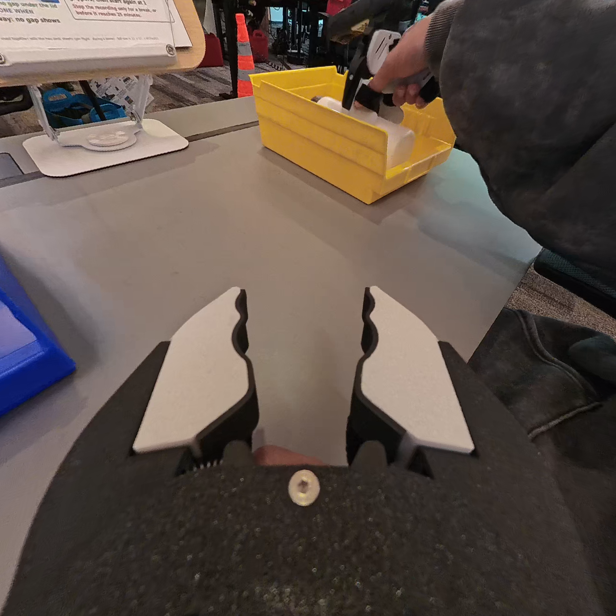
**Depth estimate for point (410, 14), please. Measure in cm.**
34.4 centimeters

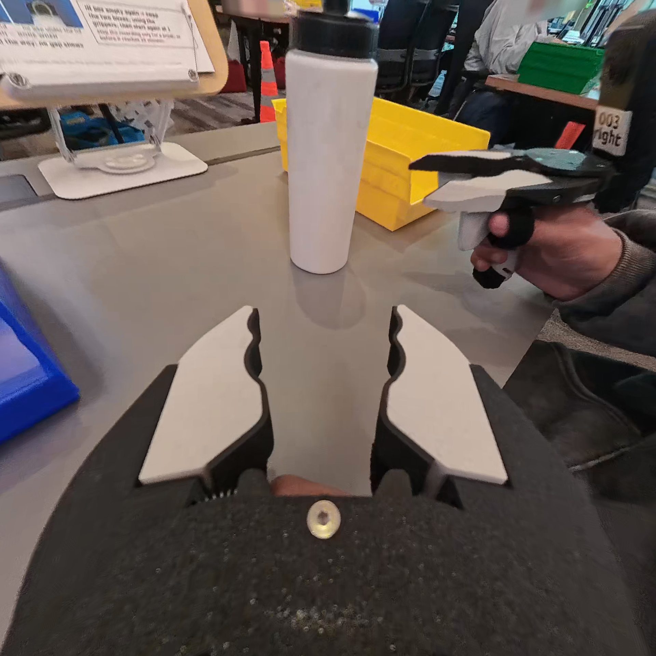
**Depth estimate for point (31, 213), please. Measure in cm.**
36.5 centimeters

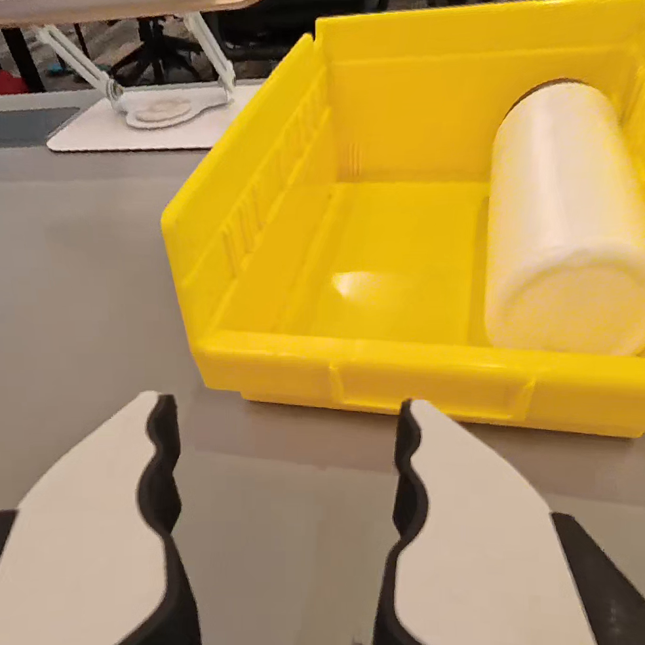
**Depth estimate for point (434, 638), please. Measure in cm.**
6.2 centimeters

